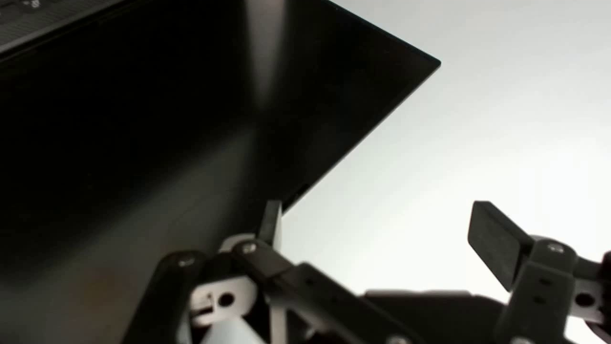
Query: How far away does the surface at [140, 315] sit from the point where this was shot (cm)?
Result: 8.6 cm or so.
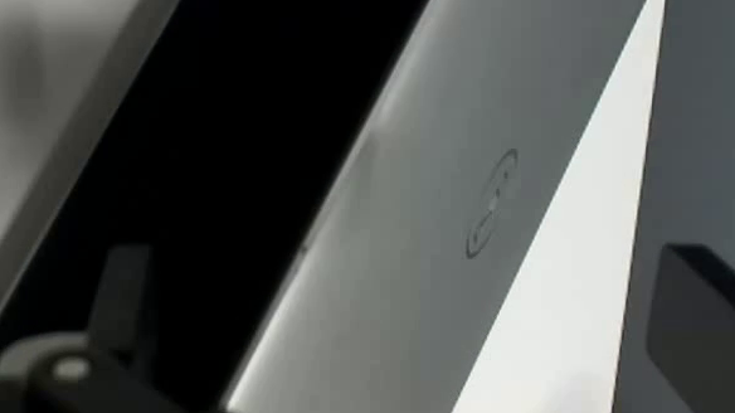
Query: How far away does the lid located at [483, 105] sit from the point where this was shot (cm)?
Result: 25.7 cm or so.
